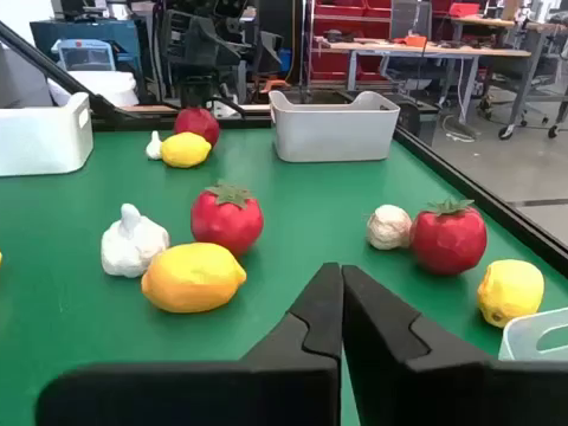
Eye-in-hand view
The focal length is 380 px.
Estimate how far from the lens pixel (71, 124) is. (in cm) 51.7
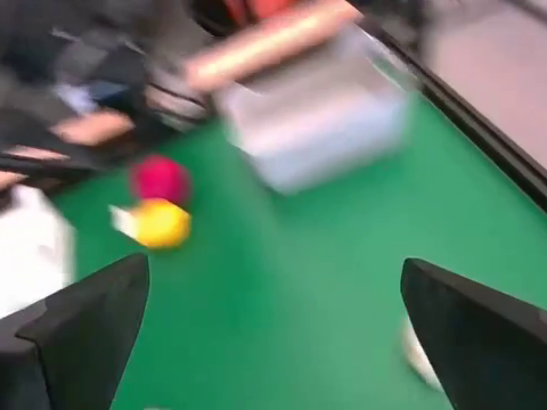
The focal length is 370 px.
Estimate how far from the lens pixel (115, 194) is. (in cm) 54.8
